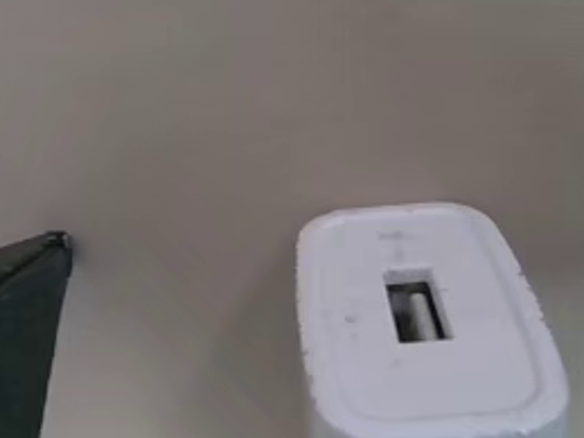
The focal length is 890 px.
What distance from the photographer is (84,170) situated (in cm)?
9.5

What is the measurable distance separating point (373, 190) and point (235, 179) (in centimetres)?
1.5

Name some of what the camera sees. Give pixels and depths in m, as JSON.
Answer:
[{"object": "white charger", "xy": [429, 330], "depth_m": 0.087}]

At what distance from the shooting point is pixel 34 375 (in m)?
0.092

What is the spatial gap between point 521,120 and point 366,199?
19 mm

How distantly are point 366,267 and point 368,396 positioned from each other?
1.6 cm

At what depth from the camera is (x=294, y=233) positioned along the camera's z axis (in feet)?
0.332

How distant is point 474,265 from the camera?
9.0 cm

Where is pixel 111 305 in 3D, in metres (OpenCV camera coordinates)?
(-0.021, 0.010, 0.104)

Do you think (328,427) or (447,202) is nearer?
(328,427)

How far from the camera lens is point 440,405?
0.255ft

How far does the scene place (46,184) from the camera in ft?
0.314

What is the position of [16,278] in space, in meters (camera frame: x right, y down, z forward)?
(-0.026, 0.006, 0.084)

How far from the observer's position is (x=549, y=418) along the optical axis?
0.250 ft

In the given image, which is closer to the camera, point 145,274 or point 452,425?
point 452,425

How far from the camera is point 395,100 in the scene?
0.303 ft
